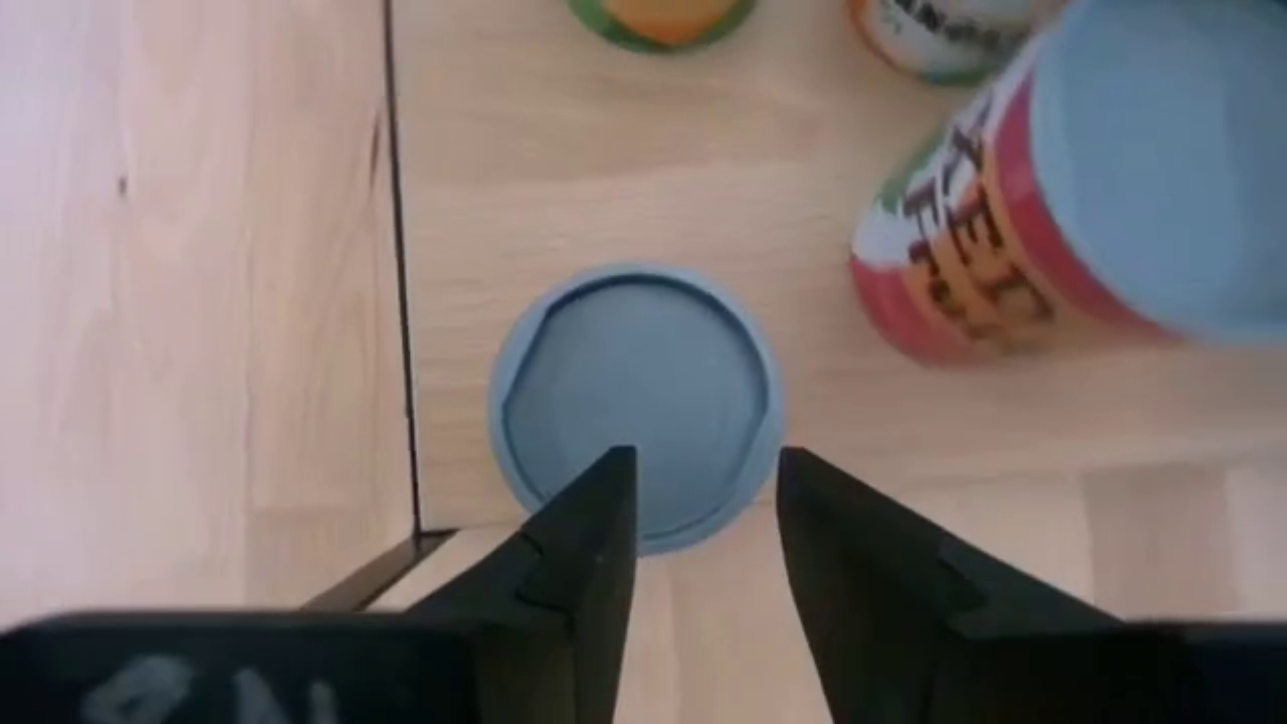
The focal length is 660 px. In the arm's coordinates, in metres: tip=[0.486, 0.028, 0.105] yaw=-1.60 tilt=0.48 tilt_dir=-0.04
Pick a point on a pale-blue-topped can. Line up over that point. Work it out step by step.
Pale-blue-topped can: pixel (638, 393)
Spot straight below the gripper: (687, 465)
Error right in the image ≈ -0.011 m
Error up in the image ≈ 0.016 m
Image right, in the arm's axes = (cos(yaw), sin(yaw)) = (cos(-1.60), sin(-1.60)) = (-0.029, -1.000)
Image up, in the arm's axes = (-sin(yaw), cos(yaw)) = (1.000, -0.029)
Move = error right · image right + error up · image up = -0.011 · (-0.029, -1.000) + 0.016 · (1.000, -0.029) = (0.016, 0.011) m
Target = tip + move = (0.486, 0.028) + (0.016, 0.011) = (0.502, 0.039) m
Distance to move = √(0.016² + 0.011²) = 0.019 m
Lined up before the move (within 0.02 m)? 0.019 < 0.02, so yes
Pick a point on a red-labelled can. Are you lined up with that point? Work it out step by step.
Red-labelled can: pixel (1066, 184)
Spot straight below the gripper: (687, 465)
Error right in the image ≈ 0.055 m
Error up in the image ≈ 0.046 m
Image right, in the arm's axes = (cos(yaw), sin(yaw)) = (cos(-1.60), sin(-1.60)) = (-0.029, -1.000)
Image up, in the arm's axes = (-sin(yaw), cos(yaw)) = (1.000, -0.029)
Move = error right · image right + error up · image up = 0.055 · (-0.029, -1.000) + 0.046 · (1.000, -0.029) = (0.044, -0.056) m
Target = tip + move = (0.486, 0.028) + (0.044, -0.056) = (0.530, -0.028) m
Distance to move = √(0.044² + (-0.056)²) = 0.071 m
Lined up (within 0.02 m)? 0.071 ≥ 0.02, so no
